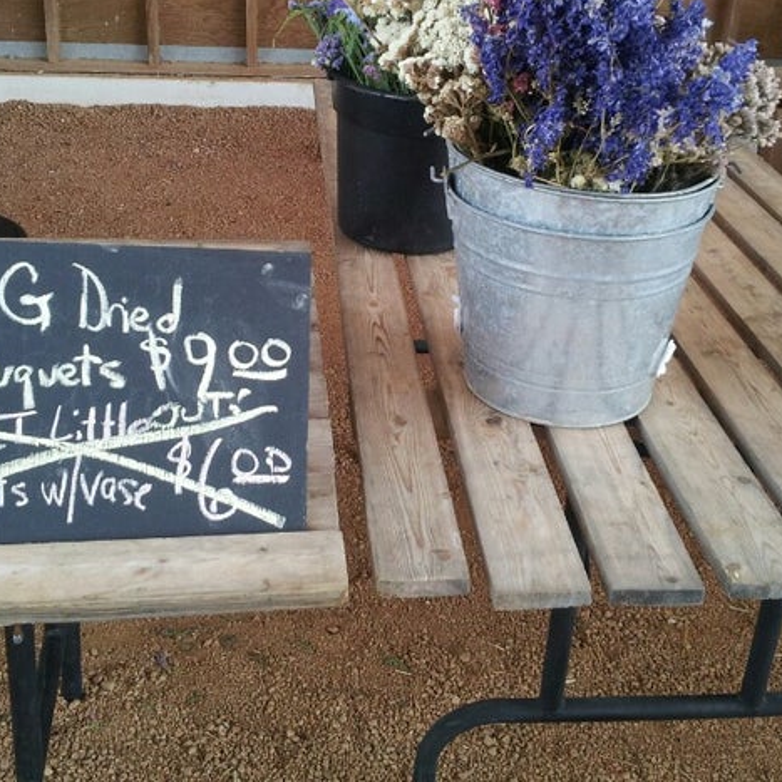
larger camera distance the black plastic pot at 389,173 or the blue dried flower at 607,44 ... black plastic pot
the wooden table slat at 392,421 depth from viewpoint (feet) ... 7.4
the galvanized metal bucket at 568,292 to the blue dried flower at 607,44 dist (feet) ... 1.1
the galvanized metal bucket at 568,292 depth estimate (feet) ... 7.0
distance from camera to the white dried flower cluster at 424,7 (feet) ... 7.6
